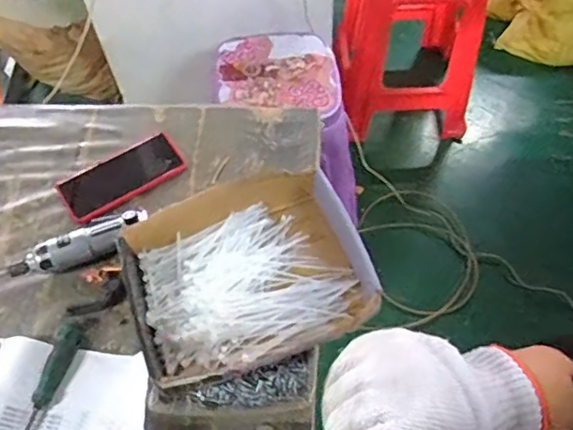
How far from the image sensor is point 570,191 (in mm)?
1804

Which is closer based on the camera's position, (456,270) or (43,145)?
(43,145)

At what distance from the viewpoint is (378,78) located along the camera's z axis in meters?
1.670

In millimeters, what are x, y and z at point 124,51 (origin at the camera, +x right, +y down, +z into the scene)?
(-449, -455, 1598)

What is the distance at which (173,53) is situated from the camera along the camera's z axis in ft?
5.313

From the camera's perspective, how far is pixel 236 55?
1376 mm

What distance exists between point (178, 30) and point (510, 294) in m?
1.136

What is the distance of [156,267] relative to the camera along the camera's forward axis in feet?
2.118

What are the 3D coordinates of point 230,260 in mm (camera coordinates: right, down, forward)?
(-63, 51, 650)

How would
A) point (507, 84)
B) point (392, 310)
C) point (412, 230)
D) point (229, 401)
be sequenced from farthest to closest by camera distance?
point (507, 84) → point (412, 230) → point (392, 310) → point (229, 401)

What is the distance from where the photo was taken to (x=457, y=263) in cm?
160.9

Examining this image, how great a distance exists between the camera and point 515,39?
7.103ft

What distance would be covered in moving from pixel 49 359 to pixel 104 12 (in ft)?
3.609

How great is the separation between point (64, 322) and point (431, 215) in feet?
4.039

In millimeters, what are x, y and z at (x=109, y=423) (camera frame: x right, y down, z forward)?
(-188, 222, 612)

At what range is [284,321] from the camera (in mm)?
608

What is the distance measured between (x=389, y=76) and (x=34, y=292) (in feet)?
4.836

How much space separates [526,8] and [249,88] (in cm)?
138.7

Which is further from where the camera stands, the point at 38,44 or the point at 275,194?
the point at 38,44

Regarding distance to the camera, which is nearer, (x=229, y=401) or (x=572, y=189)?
(x=229, y=401)

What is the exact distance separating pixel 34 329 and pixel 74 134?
11.54 inches

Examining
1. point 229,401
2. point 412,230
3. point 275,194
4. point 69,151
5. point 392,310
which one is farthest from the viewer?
point 412,230

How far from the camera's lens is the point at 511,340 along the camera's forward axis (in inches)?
59.05
